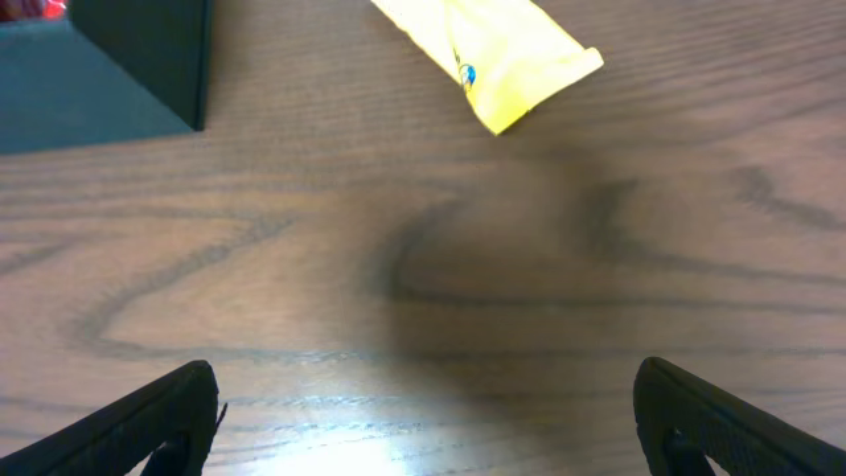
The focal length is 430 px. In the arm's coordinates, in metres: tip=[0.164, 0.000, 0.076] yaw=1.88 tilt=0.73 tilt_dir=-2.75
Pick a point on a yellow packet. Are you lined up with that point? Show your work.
Yellow packet: at (495, 40)
Spot straight below the gripper: (435, 381)
Gap right in the picture ~ 0.028 m
Gap up in the picture ~ 0.142 m
Picture right, in the arm's axes = (cos(yaw), sin(yaw)) = (cos(1.88), sin(1.88)) = (-0.304, 0.953)
Picture up, in the arm's axes = (-sin(yaw), cos(yaw)) = (-0.953, -0.304)
Move = gap right * picture right + gap up * picture up = 0.028 * (-0.304, 0.953) + 0.142 * (-0.953, -0.304) = (-0.144, -0.016) m
New position = tip + move = (0.164, 0.000) + (-0.144, -0.016) = (0.020, -0.016) m
Length of the move = sqrt((-0.144)**2 + (-0.016)**2) = 0.145 m
Lined up (within 0.02 m)? 0.145 >= 0.02, so no
